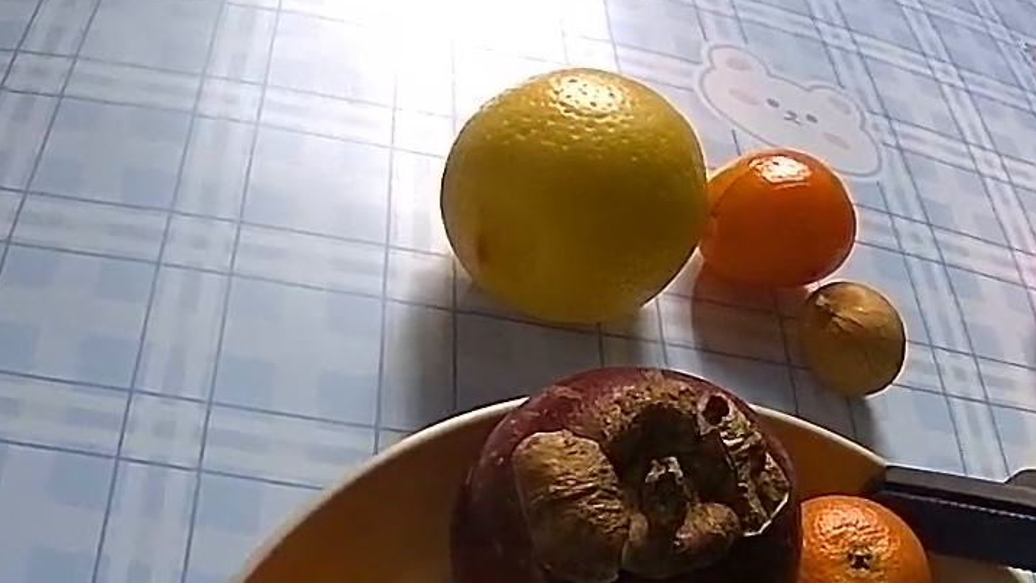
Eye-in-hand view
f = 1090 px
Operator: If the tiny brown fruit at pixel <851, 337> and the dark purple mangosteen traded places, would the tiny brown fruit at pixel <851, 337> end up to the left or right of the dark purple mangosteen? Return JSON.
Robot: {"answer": "left"}
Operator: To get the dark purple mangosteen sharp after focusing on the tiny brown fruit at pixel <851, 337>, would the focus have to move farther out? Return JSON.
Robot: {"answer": "no"}
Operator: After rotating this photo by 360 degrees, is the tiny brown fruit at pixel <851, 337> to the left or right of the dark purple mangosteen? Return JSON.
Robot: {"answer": "right"}
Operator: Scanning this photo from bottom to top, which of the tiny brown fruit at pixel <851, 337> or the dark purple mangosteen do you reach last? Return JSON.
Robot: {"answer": "the tiny brown fruit"}
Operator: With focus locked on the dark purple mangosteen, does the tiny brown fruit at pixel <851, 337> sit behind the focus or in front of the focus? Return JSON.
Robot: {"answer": "behind the focus"}
